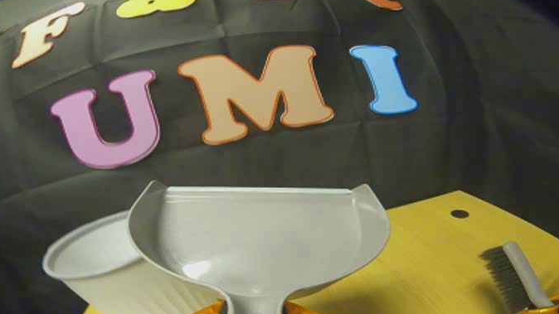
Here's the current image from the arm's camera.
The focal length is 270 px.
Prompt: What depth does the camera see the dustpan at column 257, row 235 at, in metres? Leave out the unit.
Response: 0.178

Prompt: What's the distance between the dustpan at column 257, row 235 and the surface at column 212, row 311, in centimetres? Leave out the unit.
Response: 8.1

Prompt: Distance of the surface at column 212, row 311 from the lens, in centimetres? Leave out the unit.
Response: 10.1

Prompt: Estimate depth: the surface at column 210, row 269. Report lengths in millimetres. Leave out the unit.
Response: 153

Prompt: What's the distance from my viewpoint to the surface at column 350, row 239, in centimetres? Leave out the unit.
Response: 17.9

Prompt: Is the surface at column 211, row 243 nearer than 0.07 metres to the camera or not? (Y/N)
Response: N

